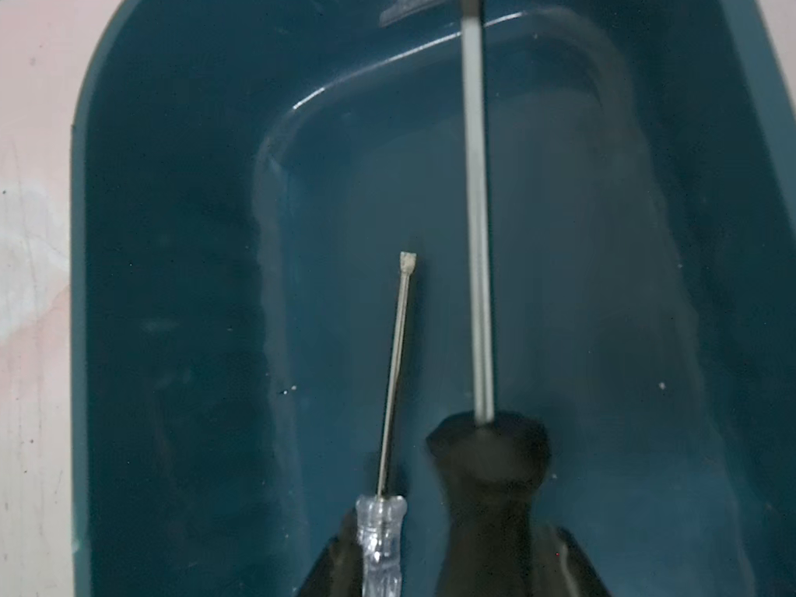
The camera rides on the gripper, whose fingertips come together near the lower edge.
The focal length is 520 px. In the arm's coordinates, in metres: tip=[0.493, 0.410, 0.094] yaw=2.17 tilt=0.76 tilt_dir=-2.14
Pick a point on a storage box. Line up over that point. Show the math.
Storage box: pixel (156, 291)
Spot straight below the gripper: (522, 494)
Gap right in the image: about -0.096 m
Gap up in the image: about 0.053 m
Image right, in the arm's axes = (cos(yaw), sin(yaw)) = (cos(2.17), sin(2.17)) = (-0.564, 0.826)
Image up, in the arm's axes = (-sin(yaw), cos(yaw)) = (-0.826, -0.564)
Move = gap right * image right + gap up * image up = -0.096 * (-0.564, 0.826) + 0.053 * (-0.826, -0.564) = (0.010, -0.109) m
Goal = tip + move = (0.493, 0.410) + (0.010, -0.109) = (0.503, 0.301) m
Distance to move = sqrt(0.010^2 + (-0.109)^2) = 0.109 m
Already lined up (within 0.02 m)? 0.109 >= 0.02, so no
